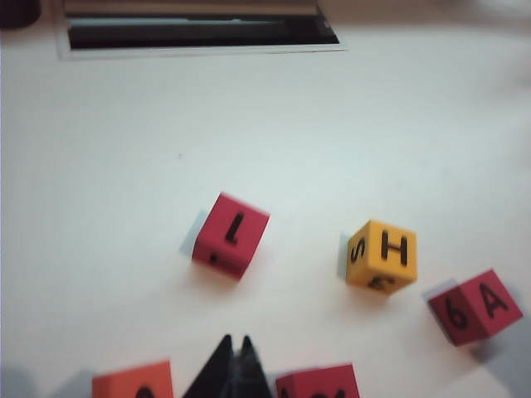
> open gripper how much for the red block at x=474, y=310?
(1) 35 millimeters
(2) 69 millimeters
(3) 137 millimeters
2
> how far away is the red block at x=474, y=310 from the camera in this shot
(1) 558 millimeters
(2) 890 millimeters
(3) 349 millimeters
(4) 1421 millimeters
3
